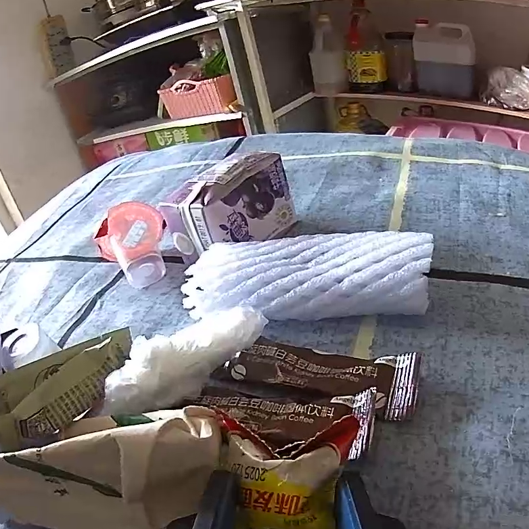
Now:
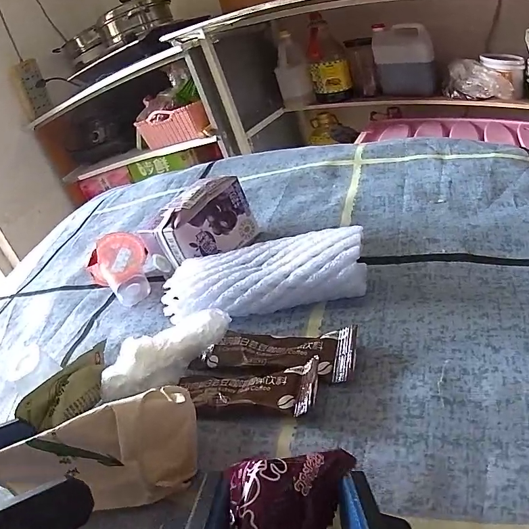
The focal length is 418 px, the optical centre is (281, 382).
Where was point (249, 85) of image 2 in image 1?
[281, 65]
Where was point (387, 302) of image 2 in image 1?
[450, 327]
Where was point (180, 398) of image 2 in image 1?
[205, 428]
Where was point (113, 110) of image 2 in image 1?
[138, 75]
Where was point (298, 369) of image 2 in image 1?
[348, 400]
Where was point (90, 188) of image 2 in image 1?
[104, 152]
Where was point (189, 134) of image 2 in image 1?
[214, 108]
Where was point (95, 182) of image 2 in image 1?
[110, 147]
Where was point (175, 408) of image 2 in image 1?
[199, 444]
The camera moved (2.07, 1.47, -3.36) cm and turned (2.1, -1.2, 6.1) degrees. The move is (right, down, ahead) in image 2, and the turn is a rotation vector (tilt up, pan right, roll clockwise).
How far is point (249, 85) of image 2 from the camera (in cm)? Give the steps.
In image 1: (281, 65)
Lens distortion: too large to triangulate
Depth by eye ≈ 93.0 cm
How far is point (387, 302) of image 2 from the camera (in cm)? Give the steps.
In image 1: (450, 327)
Lens distortion: too large to triangulate
Depth by eye ≈ 20.4 cm
